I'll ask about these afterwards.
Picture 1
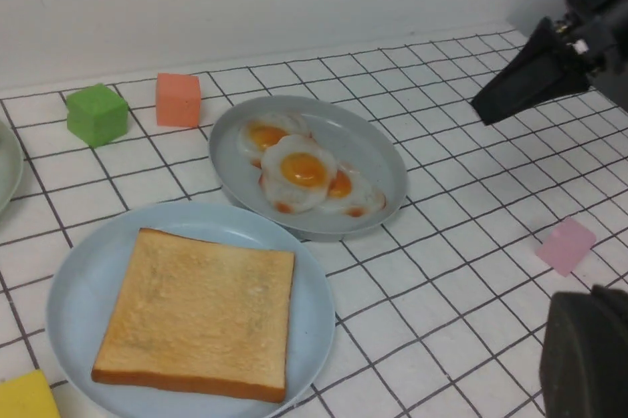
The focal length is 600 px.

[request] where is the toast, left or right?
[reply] left
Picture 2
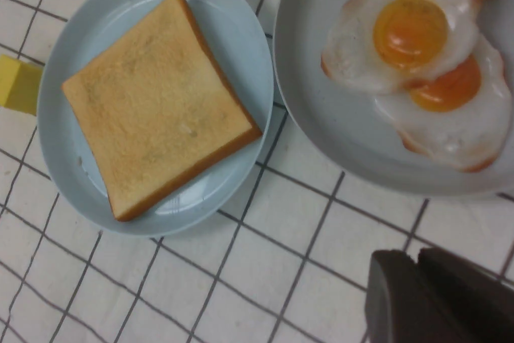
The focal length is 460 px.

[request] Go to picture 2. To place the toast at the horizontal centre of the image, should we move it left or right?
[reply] right
